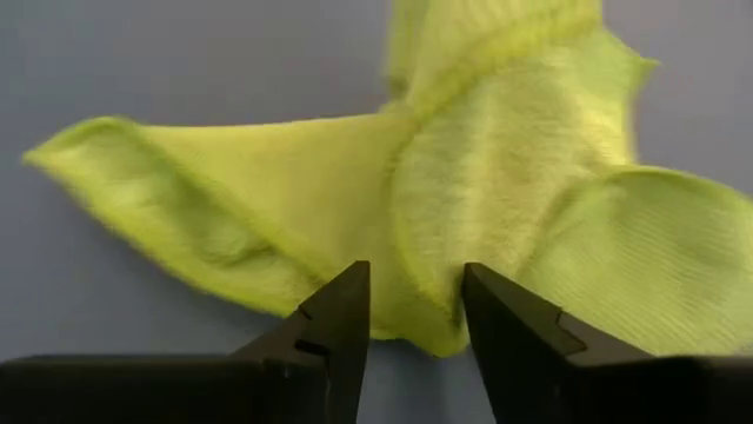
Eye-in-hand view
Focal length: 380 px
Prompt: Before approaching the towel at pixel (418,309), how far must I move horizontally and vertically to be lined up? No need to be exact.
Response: 0 cm to the right, then 1 cm down

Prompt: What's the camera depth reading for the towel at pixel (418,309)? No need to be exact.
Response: 11 cm

